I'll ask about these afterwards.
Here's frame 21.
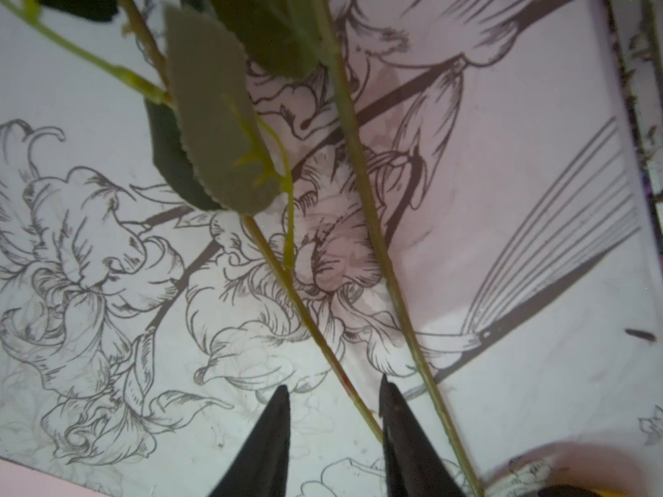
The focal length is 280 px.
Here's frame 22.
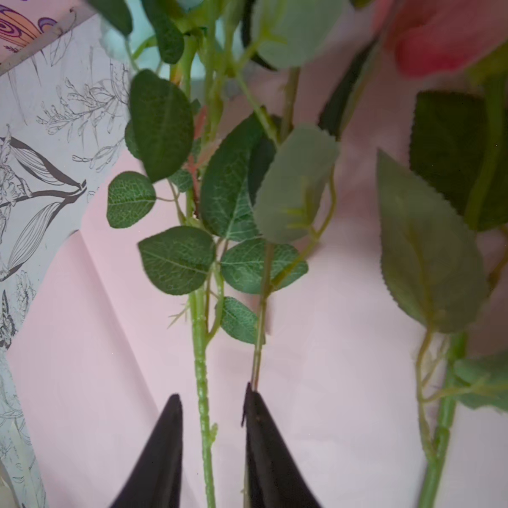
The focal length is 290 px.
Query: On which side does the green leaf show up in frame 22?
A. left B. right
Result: A
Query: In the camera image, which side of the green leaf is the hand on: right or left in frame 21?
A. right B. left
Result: A
